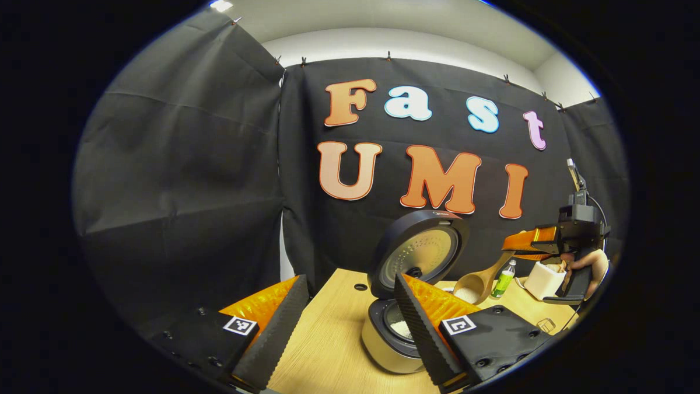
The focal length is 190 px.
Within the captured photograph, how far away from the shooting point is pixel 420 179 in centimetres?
81.9

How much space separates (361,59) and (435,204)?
1.056 m

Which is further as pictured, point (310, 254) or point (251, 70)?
point (310, 254)

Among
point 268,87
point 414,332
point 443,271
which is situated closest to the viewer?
point 414,332

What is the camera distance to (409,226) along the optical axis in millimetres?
319

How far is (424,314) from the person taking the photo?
0.081 m

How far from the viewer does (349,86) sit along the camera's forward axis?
876 mm

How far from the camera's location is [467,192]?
30.21 inches

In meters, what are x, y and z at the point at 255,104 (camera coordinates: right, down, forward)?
(-0.474, -0.532, 0.743)

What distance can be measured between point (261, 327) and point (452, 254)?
46.0 cm

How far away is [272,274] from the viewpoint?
3.078ft

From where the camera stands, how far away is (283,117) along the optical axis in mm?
962

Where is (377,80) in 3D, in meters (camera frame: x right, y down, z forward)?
(0.155, -0.730, 0.840)

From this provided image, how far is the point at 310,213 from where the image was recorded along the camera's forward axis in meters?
1.077

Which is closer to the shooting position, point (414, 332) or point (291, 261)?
point (414, 332)

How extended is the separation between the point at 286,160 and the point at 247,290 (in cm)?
81.9

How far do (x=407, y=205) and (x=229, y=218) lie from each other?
2.572 ft

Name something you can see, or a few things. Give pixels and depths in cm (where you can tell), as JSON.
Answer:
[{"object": "rice cooker", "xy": [389, 342]}, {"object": "wooden spoon", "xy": [475, 285], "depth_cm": 27.7}]
